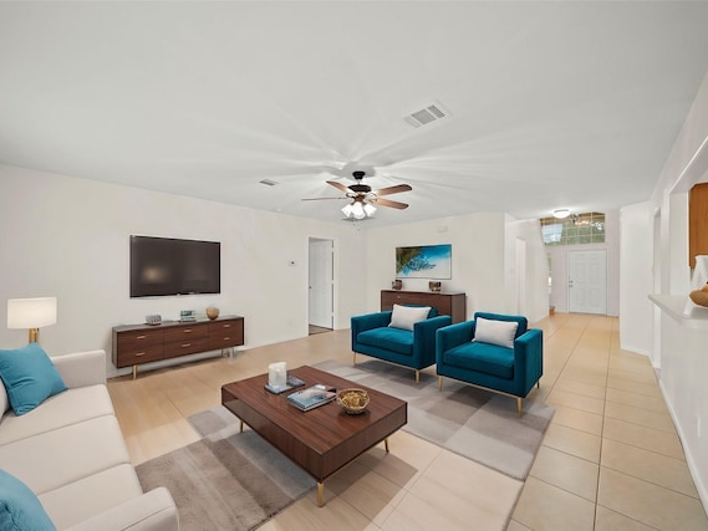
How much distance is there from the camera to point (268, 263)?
219 inches

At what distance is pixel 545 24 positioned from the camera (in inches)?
58.0

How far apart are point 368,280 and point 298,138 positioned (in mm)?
5246

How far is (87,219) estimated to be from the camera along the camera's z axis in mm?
3658

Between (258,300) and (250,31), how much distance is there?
4474 millimetres

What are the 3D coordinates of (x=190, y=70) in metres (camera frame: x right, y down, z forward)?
(-0.94, -1.13, 1.74)

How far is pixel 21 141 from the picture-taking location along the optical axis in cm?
260

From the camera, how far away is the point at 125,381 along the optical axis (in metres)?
3.64

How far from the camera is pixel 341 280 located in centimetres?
696

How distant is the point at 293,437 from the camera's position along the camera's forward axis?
187 centimetres

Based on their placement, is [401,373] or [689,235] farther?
[401,373]

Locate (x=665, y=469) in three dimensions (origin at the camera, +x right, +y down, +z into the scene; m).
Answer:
(2.11, 1.39, 2.18)

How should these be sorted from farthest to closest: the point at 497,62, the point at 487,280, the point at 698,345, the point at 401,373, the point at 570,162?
the point at 487,280
the point at 401,373
the point at 570,162
the point at 698,345
the point at 497,62

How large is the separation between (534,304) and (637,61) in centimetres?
710

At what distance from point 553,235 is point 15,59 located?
37.1 ft

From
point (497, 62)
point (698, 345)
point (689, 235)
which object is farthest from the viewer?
point (689, 235)

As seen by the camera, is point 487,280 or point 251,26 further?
point 487,280

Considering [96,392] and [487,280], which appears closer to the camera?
[96,392]

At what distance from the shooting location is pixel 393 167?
3316 mm

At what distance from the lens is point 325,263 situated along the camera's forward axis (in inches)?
279

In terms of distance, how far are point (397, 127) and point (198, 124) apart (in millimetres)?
1559

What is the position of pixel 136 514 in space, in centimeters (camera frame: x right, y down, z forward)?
(-71, 80, 97)

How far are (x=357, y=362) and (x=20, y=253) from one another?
420 cm
